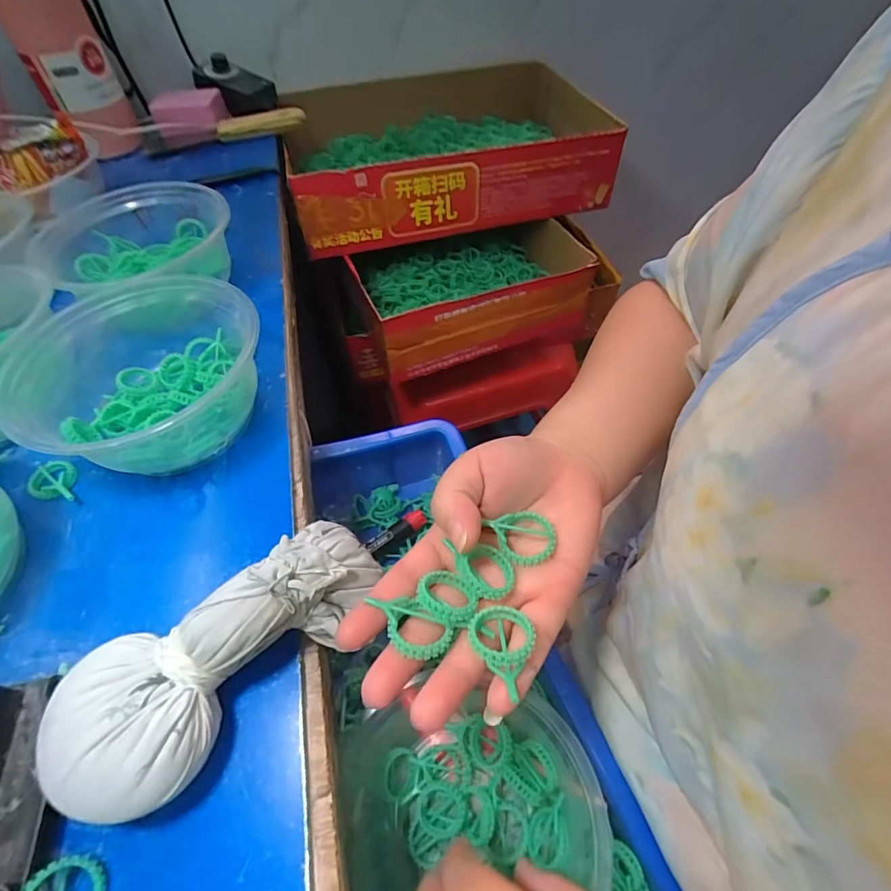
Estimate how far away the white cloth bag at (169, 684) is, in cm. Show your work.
Endpoints: (48, 804), (341, 525)
Physical size ~ 17.6 cm
Apparent size = sqrt((341 - 48)**2 + (804 - 525)**2) = 405 px
Focal length ~ 470 px
Depth = focal length * physical size / apparent size = 470 * 17.6 / 405 = 20.4 cm
